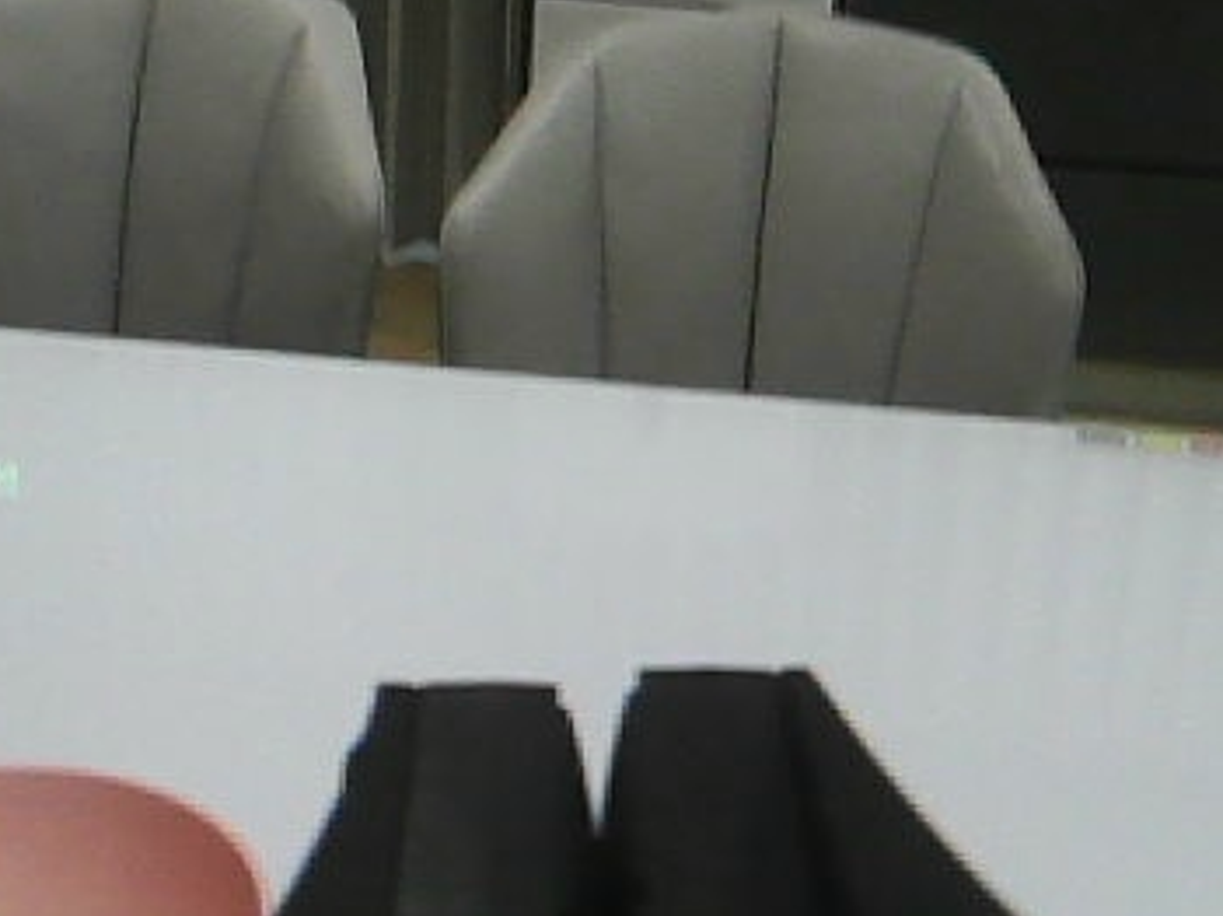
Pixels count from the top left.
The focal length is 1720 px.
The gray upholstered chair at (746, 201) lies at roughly 139 cm from the camera.
